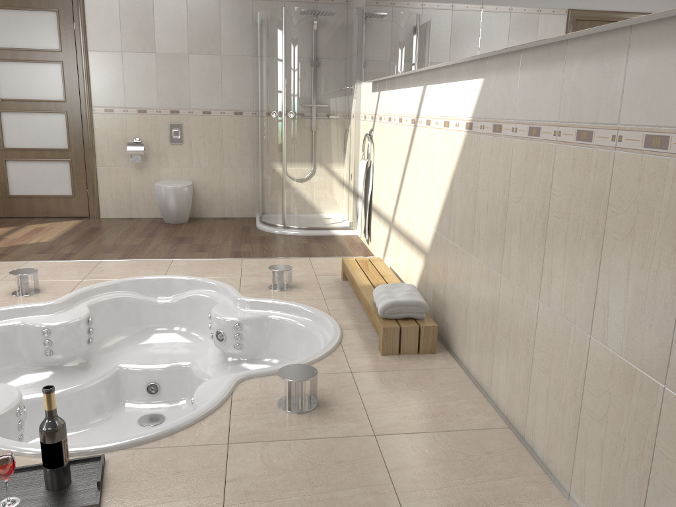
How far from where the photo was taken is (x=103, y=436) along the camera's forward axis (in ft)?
10.3

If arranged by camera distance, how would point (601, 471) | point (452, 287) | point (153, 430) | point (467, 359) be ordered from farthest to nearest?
point (452, 287), point (467, 359), point (153, 430), point (601, 471)

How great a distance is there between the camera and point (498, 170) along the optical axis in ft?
7.25

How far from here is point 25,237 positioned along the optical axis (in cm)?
489

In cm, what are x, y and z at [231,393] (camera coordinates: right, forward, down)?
(-42, 230, 55)

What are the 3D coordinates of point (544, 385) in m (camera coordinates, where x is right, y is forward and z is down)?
(0.66, 1.87, 0.42)

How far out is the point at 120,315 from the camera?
3666 millimetres

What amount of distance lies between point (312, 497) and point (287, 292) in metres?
1.95

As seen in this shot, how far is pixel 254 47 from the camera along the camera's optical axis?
561 cm

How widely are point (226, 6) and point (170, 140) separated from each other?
1372 mm

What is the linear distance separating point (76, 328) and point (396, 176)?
211 centimetres

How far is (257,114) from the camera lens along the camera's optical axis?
5764 millimetres

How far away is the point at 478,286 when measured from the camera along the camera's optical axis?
2.42 meters

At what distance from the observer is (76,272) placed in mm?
3908

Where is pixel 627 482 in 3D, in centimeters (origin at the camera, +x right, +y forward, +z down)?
(72, 146, 57)

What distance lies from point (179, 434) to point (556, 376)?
1.26 meters

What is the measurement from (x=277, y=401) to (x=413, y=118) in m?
1.87

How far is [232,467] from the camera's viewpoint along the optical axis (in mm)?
1827

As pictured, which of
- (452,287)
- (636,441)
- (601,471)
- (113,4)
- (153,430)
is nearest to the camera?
(636,441)

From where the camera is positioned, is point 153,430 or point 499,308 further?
point 499,308

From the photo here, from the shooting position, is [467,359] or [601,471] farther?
[467,359]

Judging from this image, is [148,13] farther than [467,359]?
Yes

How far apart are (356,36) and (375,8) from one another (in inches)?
37.0
